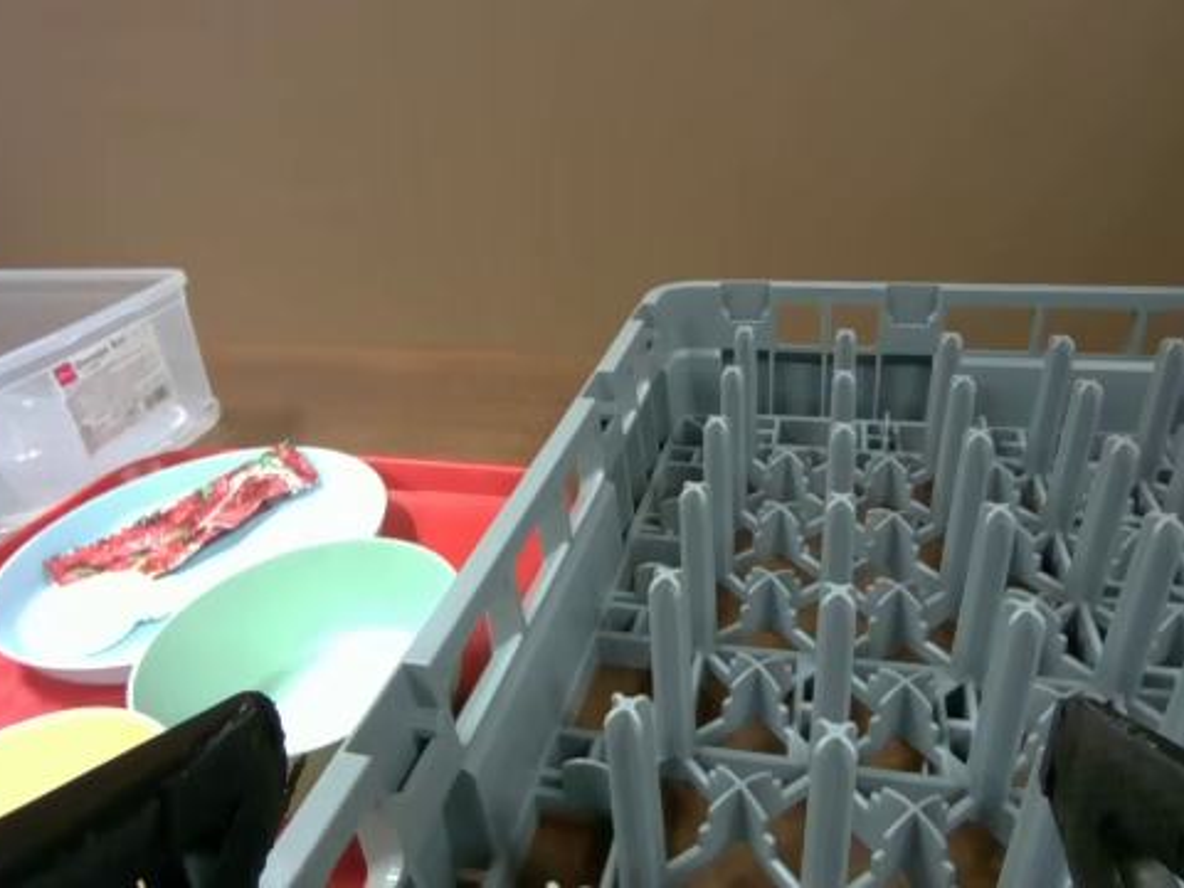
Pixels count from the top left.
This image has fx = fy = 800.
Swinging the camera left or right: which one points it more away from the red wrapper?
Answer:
right
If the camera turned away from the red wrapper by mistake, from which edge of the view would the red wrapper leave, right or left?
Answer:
left
